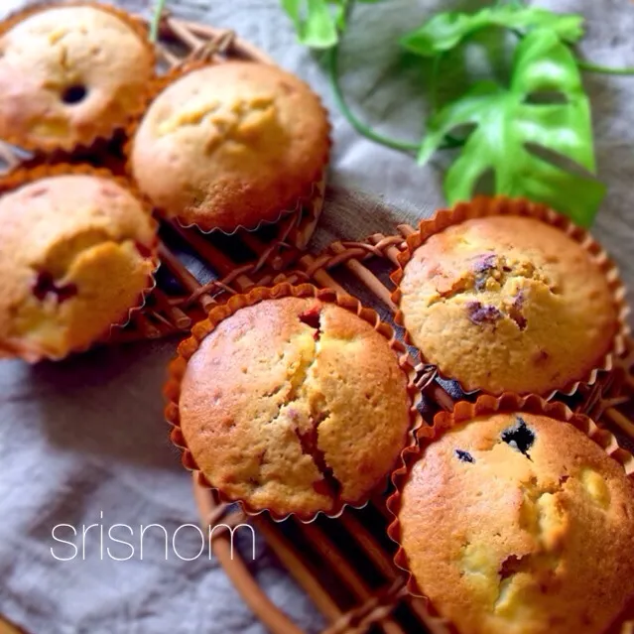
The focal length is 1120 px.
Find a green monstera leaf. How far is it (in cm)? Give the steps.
Location: (526, 133)
Edges: (524, 38), (536, 200)
Span in pixels = √((536 - 524)² + (200 - 38)²) = 162 px
Real span ≈ 5.3 cm
Depth = focal length · real span / span in pixels = 1120 · 5.3 / 162 = 36.6 cm
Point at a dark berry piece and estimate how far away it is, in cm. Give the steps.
Location: (519, 437)
Edges: (513, 425), (529, 458)
Span in pixels = √((529 - 513)² + (458 - 425)²) = 37 px
Real span ≈ 1.0 cm
Depth = focal length · real span / span in pixels = 1120 · 1.0 / 37 = 30.3 cm
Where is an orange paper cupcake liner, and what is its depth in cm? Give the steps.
Location: (251, 301)
Edges: (166, 400), (406, 352)
Span in pixels = √((406 - 166)² + (400 - 352)²) = 245 px
Real span ≈ 7.3 cm
Depth = focal length · real span / span in pixels = 1120 · 7.3 / 245 = 33.4 cm
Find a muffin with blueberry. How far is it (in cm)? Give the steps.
Location: (291, 404)
Edges: (172, 370), (410, 436)
Span in pixels = √((410 - 172)² + (436 - 370)²) = 247 px
Real span ≈ 7.0 cm
Depth = focal length · real span / span in pixels = 1120 · 7.0 / 247 = 31.7 cm
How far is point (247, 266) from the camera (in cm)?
35.4
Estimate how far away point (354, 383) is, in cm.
31.7
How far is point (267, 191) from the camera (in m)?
0.352
